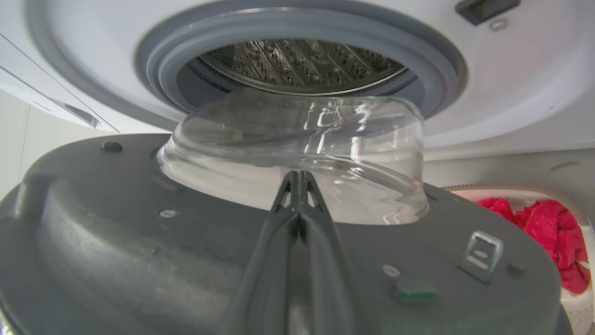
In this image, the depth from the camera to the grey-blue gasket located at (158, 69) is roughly 7.9 in.
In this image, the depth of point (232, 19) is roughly 5.6 in.
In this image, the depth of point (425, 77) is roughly 7.8 in.
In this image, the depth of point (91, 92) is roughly 9.5 in.
